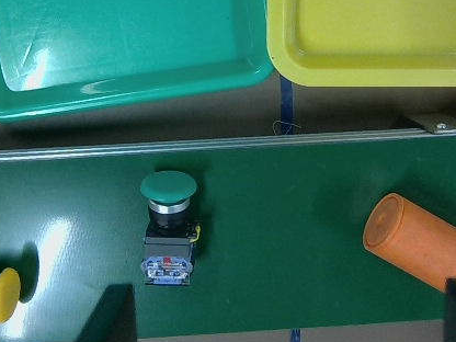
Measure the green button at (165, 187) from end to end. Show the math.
Actual span ~ 3.9 cm
Edges: (140, 187), (196, 187)
Apparent span = 196 - 140 = 56 px
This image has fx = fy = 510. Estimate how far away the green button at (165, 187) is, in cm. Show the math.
Depth = focal length * actual span / apparent span = 510 * 3.9 / 56 = 35.5 cm
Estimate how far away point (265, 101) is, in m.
0.434
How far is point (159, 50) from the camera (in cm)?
42.1
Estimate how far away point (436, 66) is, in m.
0.407
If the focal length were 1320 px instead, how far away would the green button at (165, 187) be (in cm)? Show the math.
Depth = focal length * actual span / apparent span = 1320 * 3.9 / 56 = 91.9 cm
